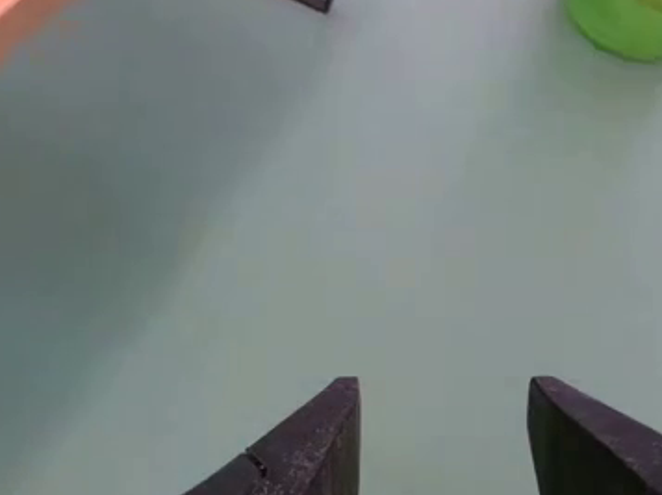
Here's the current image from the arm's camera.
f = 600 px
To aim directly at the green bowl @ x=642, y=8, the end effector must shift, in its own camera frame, up.
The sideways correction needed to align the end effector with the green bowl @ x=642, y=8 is 15.0 centimeters to the right.
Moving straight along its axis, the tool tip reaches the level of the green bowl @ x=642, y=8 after 32.8 centimeters.
